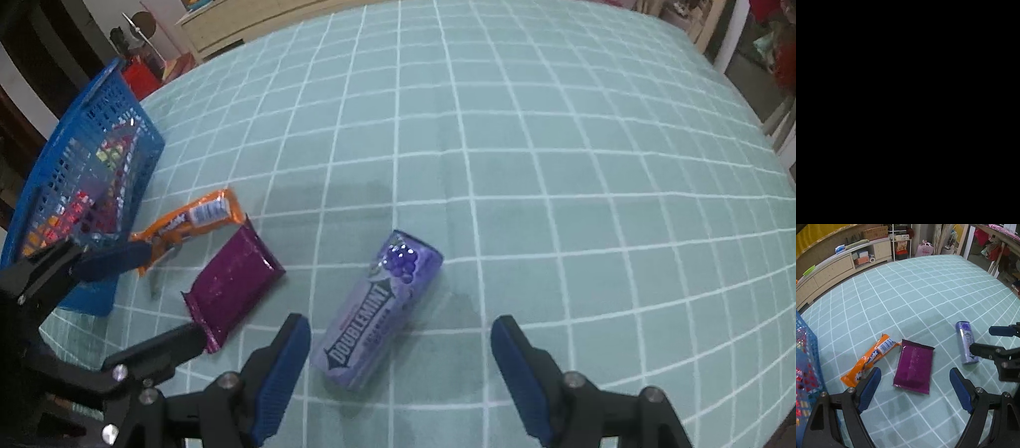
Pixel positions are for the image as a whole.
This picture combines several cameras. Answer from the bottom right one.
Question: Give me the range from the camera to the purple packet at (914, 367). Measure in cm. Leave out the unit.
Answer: 14.4

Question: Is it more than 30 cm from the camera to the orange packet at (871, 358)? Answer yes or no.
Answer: No.

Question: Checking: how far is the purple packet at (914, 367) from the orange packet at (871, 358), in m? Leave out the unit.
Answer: 0.061

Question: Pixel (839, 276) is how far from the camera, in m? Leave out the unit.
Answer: 1.019

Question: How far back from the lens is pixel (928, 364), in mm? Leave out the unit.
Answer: 145

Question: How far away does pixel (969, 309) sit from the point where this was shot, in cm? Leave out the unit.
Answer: 21.6

